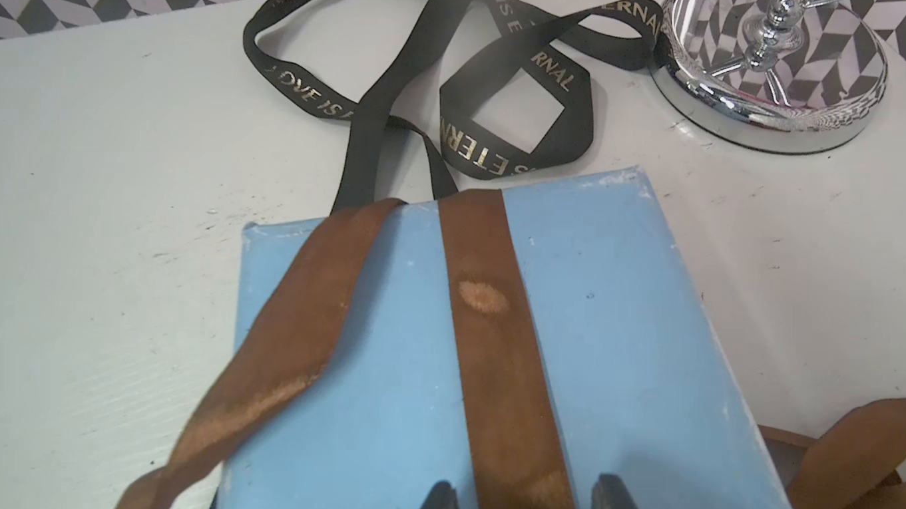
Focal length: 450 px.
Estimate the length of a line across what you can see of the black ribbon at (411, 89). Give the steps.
Real size ~ 22.9 cm
Edge pixels: (250, 60), (593, 123)
Apparent size = sqrt((593 - 250)**2 + (123 - 60)**2) = 349 px
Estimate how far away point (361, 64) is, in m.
0.315
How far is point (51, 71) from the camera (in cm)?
30.7
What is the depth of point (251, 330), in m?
0.116
